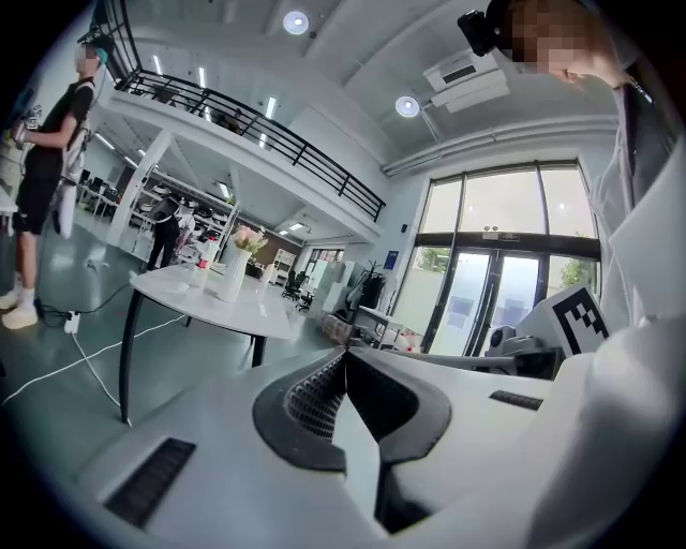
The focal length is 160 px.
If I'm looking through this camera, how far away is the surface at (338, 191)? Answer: Approx. 382.1 cm.
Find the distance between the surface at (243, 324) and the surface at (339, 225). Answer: Approx. 412.7 cm.
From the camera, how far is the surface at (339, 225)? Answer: Approx. 436.8 cm.
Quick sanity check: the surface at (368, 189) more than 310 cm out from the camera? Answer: Yes.
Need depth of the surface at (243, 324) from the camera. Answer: Approx. 49.8 cm.
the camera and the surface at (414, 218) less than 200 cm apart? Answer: No.
